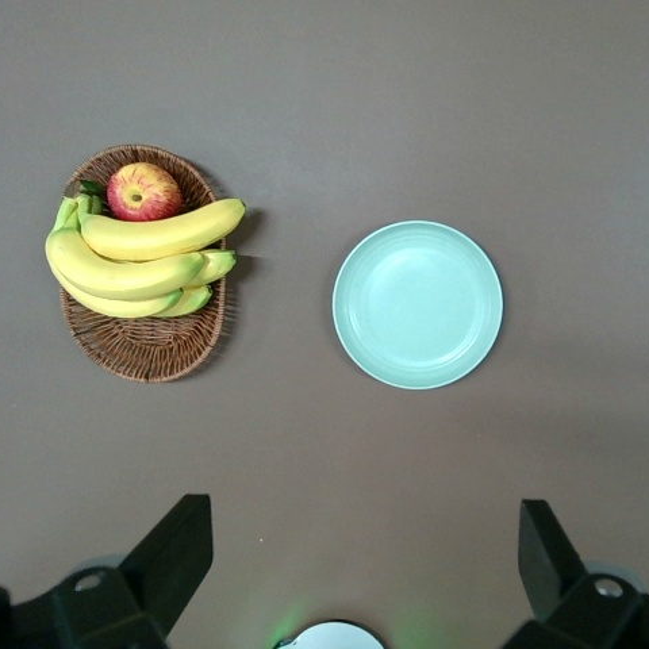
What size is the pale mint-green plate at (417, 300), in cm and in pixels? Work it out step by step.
Physical span ≈ 19.8 cm
Edges: (333, 304), (502, 304)
Span in pixels = 502 - 333 = 169 px
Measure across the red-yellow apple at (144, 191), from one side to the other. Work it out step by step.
Physical span ≈ 6.2 cm
Edges: (144, 162), (144, 221)
Span in pixels = 221 - 162 = 59 px
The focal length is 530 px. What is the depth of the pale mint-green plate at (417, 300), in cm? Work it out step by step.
Distance = focal length × physical span / span in pixels = 530 × 19.8 / 169 = 62.1 cm
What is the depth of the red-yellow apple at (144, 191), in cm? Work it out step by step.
Distance = focal length × physical span / span in pixels = 530 × 6.2 / 59 = 55.7 cm
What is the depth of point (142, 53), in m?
0.612
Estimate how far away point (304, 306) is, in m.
0.648
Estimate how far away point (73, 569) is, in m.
0.728
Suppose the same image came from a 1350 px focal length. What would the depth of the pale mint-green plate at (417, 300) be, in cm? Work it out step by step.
Distance = focal length × physical span / span in pixels = 1350 × 19.8 / 169 = 158.2 cm
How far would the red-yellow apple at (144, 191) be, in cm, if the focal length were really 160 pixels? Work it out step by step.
Distance = focal length × physical span / span in pixels = 160 × 6.2 / 59 = 16.8 cm
